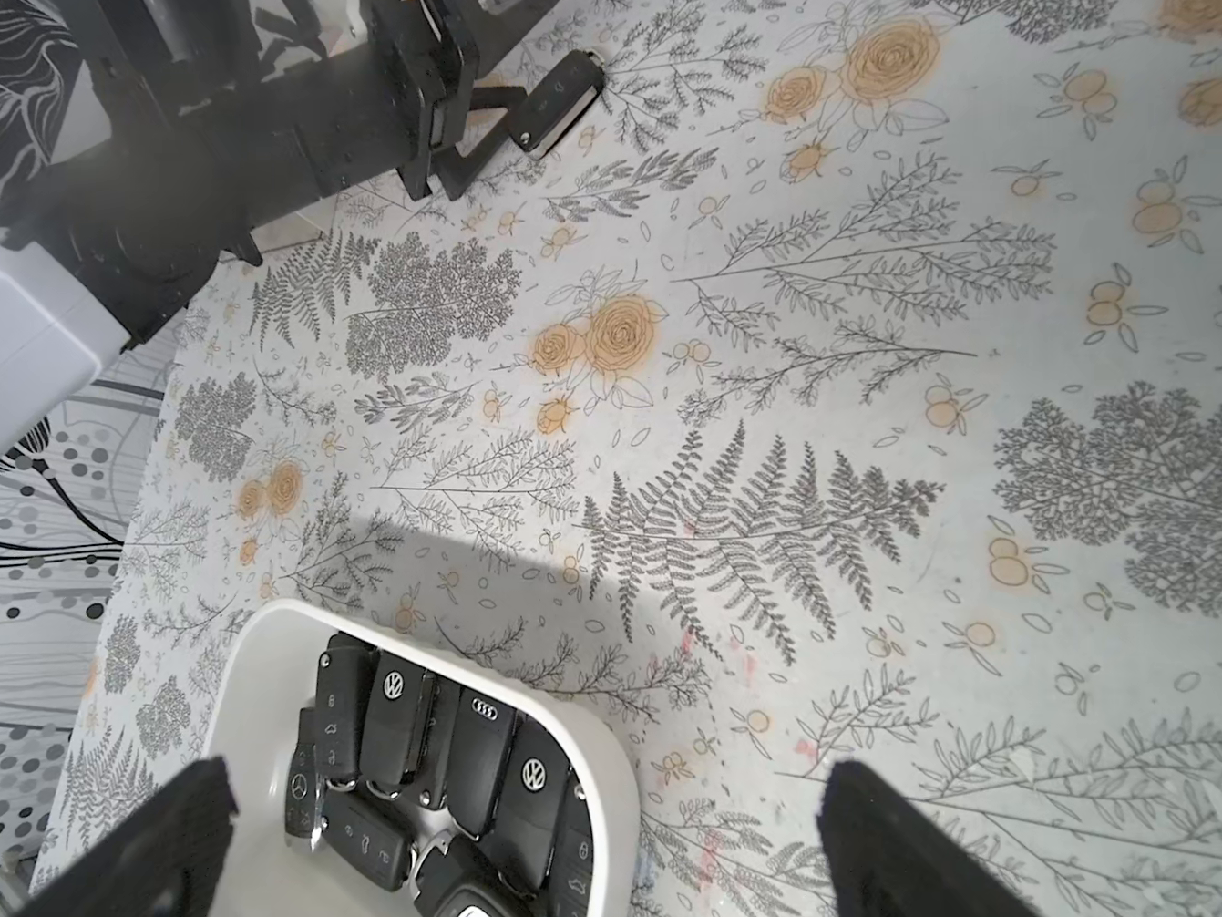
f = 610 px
Question: Quick check: width of the black car key at (365, 830)?
[A] 1.0 centimeters [B] 3.9 centimeters [C] 1.9 centimeters
Answer: [B]

